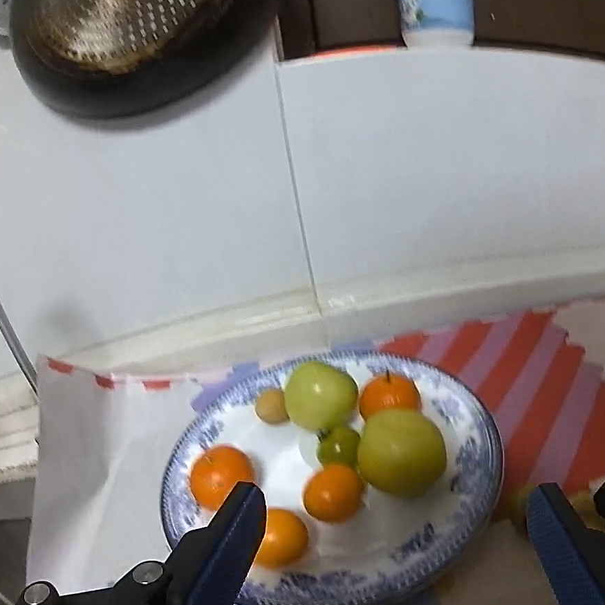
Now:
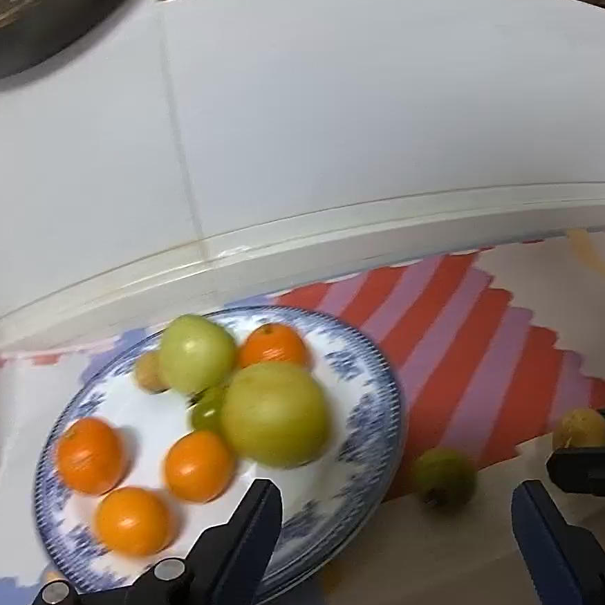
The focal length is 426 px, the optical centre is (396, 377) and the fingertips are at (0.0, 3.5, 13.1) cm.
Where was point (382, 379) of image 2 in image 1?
[482, 425]
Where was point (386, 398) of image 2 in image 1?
[486, 441]
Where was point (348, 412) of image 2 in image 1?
[456, 452]
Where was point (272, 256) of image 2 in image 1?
[378, 308]
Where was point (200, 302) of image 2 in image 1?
[311, 344]
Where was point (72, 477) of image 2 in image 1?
[205, 496]
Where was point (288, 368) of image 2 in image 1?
[415, 415]
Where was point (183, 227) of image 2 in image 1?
[296, 275]
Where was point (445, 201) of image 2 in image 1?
[527, 263]
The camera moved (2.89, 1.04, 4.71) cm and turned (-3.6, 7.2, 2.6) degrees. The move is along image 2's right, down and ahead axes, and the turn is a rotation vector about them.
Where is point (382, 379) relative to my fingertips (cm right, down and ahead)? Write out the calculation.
In image 1: (482, 425)
Lens distortion: small
With the camera's turn undone = (482, 425) rotated by (3.6, -7.2, -2.6) degrees = (429, 395)
Shift in x = 429 - 382 = 47 px
Pixels from centre = 429 - 396 = 33 px
Depth = (focal length * move right - pixels from centre * move ahead) / shift = (426 * 2.89 - 33 * 4.71) / 47 = (1231.14 - 155.43) / 47 = 1075.71 / 47 = 22.9 cm
Right of the camera = (x - centre x) * depth / focal length = (382 - 396) * 22.9 / 426 = -0.8 cm
Down from the camera = (y - centre y) * depth / focal length = (379 - 377) * 22.9 / 426 = 0.1 cm
Offset = (right, down, depth) - fingertips = (-0.8, 0.1, 22.9) - (0.0, 3.5, 13.1) = (-0.8, -3.4, 9.8) cm
Between the fingers? no
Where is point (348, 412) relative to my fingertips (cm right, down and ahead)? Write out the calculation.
In image 1: (456, 452)
Lens distortion: small
With the camera's turn undone = (456, 452) rotated by (3.6, -7.2, -2.6) degrees = (404, 422)
Shift in x = 404 - 348 = 56 px
Pixels from centre = 404 - 396 = 8 px
Depth = (focal length * move right - pixels from centre * move ahead) / shift = (426 * 2.89 - 8 * 4.71) / 56 = (1231.14 - 37.68) / 56 = 1193.46 / 56 = 21.3 cm
Right of the camera = (x - centre x) * depth / focal length = (348 - 396) * 21.3 / 426 = -2.4 cm
Down from the camera = (y - centre y) * depth / focal length = (412 - 377) * 21.3 / 426 = 1.8 cm
Offset = (right, down, depth) - fingertips = (-2.4, 1.8, 21.3) - (0.0, 3.5, 13.1) = (-2.4, -1.7, 8.2) cm
Between the fingers? no
